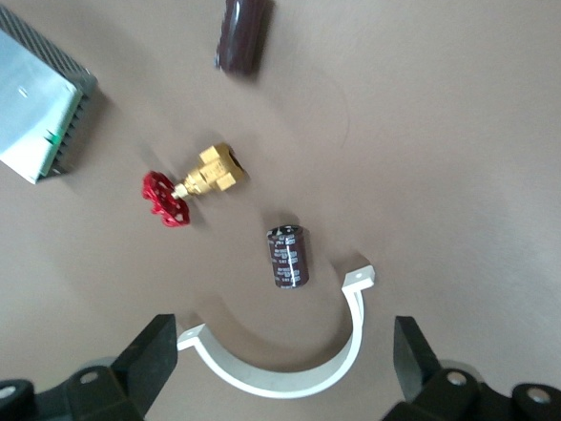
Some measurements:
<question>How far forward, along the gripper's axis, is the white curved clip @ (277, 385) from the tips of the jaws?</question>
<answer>173 mm in the pointing direction.</answer>
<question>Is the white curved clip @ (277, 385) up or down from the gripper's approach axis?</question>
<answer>Move down.</answer>
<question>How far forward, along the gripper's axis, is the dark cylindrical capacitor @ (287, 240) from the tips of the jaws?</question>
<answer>133 mm in the pointing direction.</answer>
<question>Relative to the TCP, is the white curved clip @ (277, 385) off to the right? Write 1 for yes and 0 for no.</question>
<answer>0</answer>
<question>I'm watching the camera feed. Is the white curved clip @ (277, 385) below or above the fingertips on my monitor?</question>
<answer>In the picture, the white curved clip @ (277, 385) is below the fingertips.</answer>
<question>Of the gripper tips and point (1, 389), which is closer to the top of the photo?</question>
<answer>The gripper tips are nearer the top of the photo than point (1, 389).</answer>
